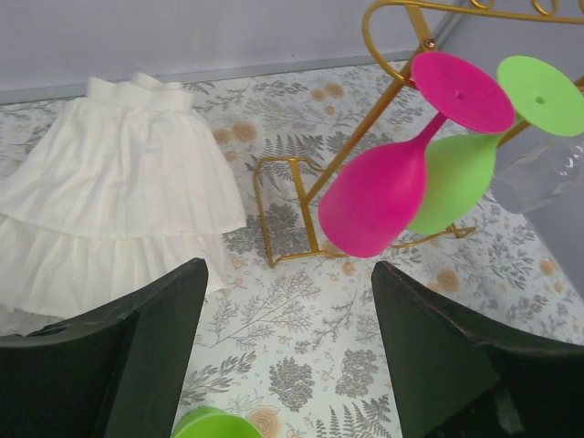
### Reading the photo right to left like a line of Arabic text, do you come to the rack seen at 546,17 before or after the photo's centre?
Before.

### Does the rack seen at 546,17 come before or after the image centre in a right-to-left scan?
Before.

### Should the camera swing left or right to bring the white pleated cloth seen at 124,193 toward the centre of the view?
Left.

